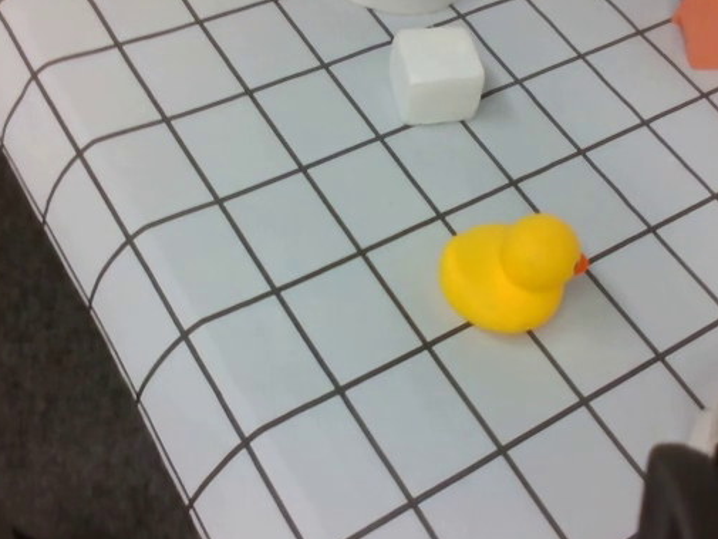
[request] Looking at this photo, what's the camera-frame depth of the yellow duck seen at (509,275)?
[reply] About 0.328 m.
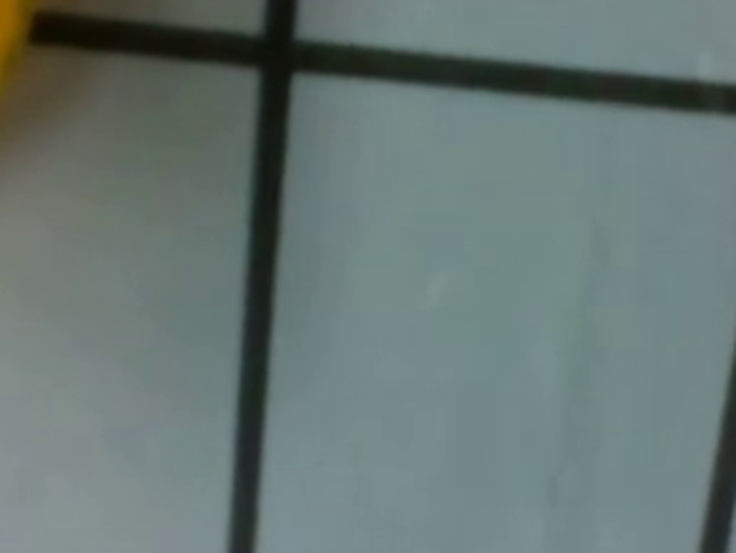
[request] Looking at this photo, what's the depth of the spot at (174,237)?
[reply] About 0.138 m.
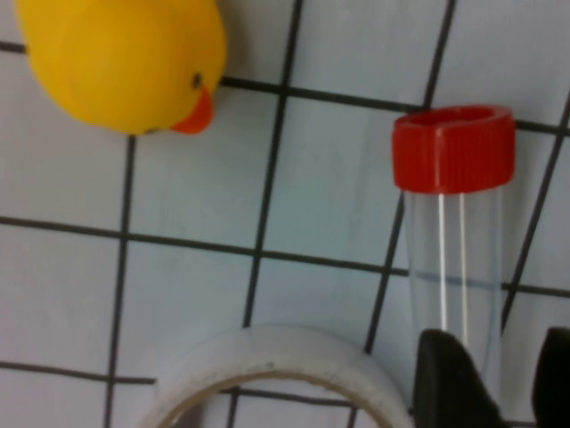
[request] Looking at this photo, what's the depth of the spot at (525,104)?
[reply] About 0.177 m.
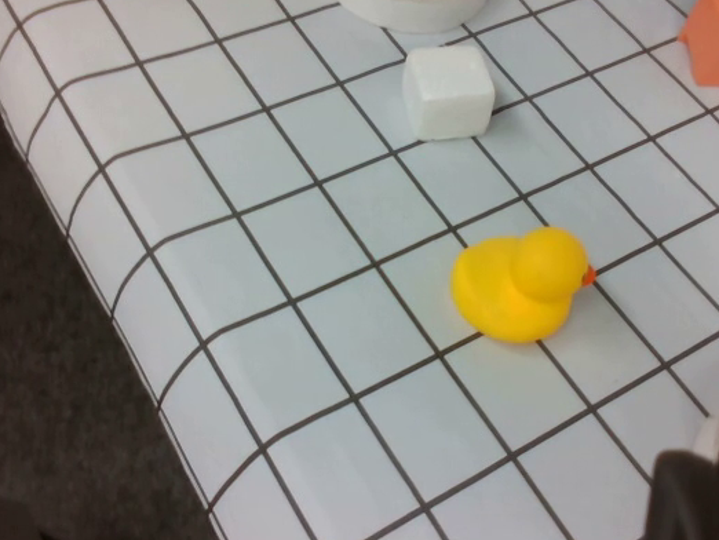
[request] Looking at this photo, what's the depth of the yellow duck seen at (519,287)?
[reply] About 0.326 m.
